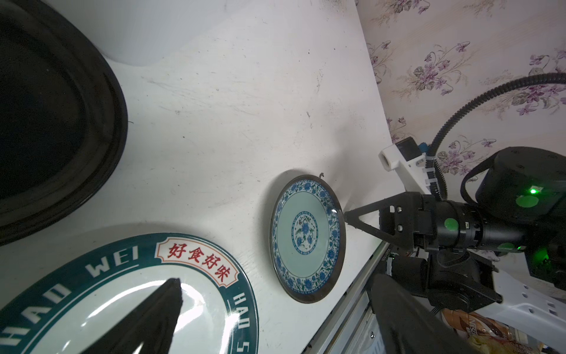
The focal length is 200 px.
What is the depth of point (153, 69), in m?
0.183
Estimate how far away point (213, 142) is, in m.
0.210
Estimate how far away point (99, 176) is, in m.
0.134
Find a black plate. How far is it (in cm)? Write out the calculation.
Pixel: (63, 118)
Endpoints: (63, 18), (63, 216)
Apparent span = 216 - 18 = 198 px
True span ≈ 12.2 cm
Distance = focal length · true span / apparent span = 200 · 12.2 / 198 = 12.3 cm
